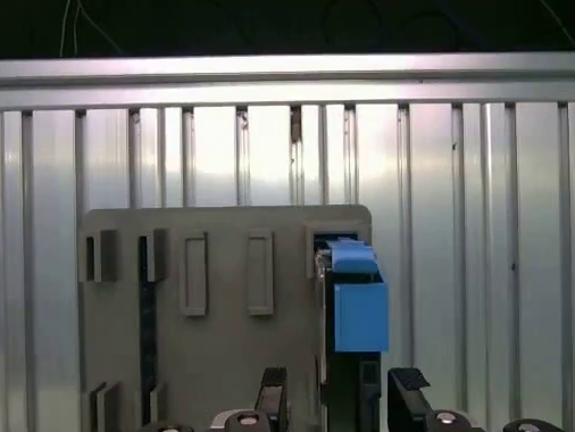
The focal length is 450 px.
The image puts the point at column 216, row 190 at a depth of 335 mm.
Seen from the camera, the point at column 6, row 13 lies further off than the point at column 305, row 222 by about 879 mm.
The point at column 71, row 114 lies at roughly 340 mm from the camera.
The image puts the point at column 223, row 204 at a depth of 334 mm.
The camera sees the point at column 443, row 316 at a depth of 327 mm.
From where the picture was taken, the point at column 461, row 304 is about 328 mm away.
The straight-line distance between the point at column 71, row 114 and the point at column 216, row 190 is 122 mm.
